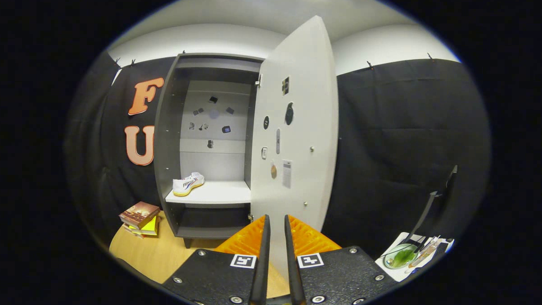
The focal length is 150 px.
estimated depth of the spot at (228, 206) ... 74.6 centimetres.
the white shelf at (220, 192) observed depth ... 52.7 centimetres.
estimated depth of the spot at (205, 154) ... 68.4 centimetres.
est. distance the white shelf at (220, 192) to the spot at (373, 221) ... 97.8 centimetres.
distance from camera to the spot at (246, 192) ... 55.9 centimetres.
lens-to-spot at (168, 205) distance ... 41.0 centimetres.
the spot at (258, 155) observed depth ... 40.4 centimetres.
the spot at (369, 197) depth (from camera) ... 78.7 centimetres.
